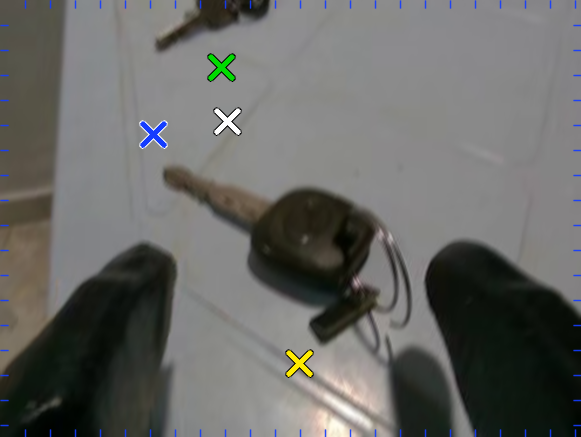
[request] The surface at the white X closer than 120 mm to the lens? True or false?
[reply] False
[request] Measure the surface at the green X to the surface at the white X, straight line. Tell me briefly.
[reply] ~39 mm
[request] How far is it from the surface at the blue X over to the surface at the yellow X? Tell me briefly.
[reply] Around 106 mm, point to point.
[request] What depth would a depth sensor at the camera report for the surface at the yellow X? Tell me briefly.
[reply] 121 mm or so.
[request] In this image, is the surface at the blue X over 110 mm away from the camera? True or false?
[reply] True
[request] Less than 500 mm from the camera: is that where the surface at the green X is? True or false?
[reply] True
